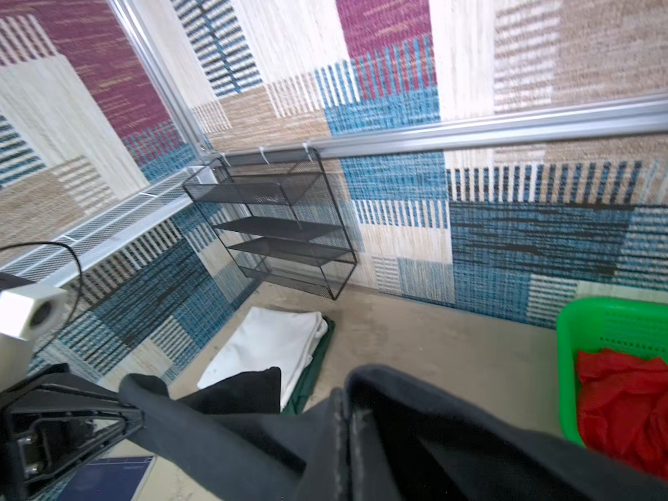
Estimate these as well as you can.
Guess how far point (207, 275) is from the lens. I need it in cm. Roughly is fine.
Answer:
87 centimetres
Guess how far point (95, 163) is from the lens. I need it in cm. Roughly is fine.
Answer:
63 centimetres
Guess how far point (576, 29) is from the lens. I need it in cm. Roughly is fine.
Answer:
30 centimetres
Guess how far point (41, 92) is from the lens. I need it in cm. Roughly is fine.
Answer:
56 centimetres
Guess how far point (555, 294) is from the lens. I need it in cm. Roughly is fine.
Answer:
51 centimetres
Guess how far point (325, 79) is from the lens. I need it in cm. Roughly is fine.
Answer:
49 centimetres
